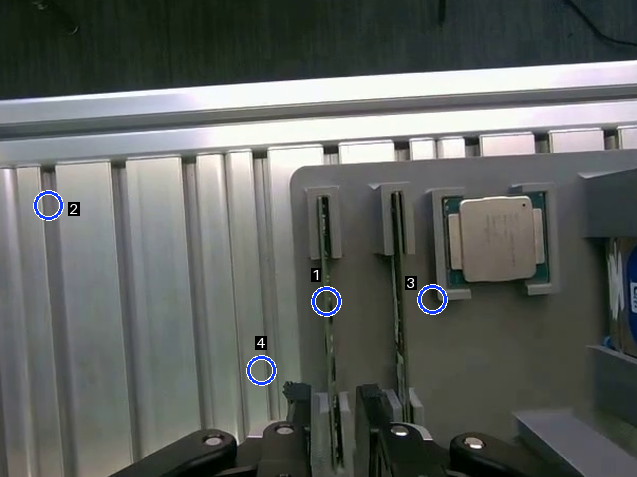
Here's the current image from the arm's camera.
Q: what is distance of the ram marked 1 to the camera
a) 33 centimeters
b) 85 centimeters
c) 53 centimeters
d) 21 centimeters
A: d) 21 centimeters
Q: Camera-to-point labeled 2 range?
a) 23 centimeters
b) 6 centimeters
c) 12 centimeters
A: a) 23 centimeters
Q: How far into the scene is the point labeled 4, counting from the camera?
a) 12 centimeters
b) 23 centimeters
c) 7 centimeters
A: b) 23 centimeters
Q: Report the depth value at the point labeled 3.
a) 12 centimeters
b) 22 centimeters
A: b) 22 centimeters
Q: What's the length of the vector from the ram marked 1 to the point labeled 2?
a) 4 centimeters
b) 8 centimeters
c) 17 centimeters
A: c) 17 centimeters
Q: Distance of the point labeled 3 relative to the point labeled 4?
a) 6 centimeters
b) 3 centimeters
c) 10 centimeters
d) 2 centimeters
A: c) 10 centimeters
